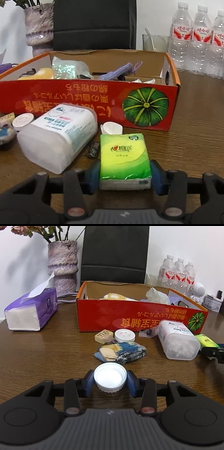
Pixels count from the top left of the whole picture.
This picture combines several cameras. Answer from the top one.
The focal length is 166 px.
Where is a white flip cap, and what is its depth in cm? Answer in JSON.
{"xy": [112, 128], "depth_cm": 22.1}
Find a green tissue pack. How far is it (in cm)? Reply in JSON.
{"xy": [124, 159], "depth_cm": 14.5}
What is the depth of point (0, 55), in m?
0.313
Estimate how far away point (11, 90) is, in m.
0.232
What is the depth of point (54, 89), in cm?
22.0
